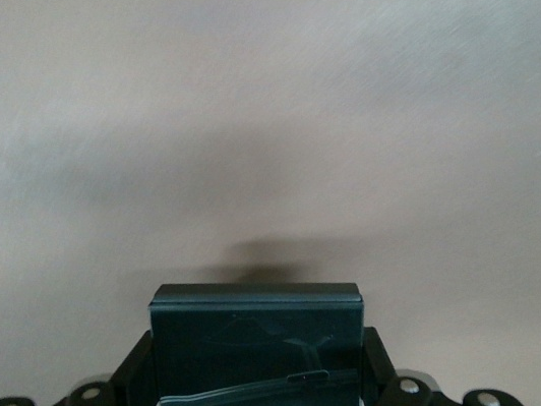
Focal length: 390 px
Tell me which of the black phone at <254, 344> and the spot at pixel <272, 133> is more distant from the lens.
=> the spot at pixel <272, 133>
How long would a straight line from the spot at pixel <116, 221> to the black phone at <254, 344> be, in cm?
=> 8.5cm
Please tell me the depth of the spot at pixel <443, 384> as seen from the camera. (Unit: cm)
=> 19.5cm
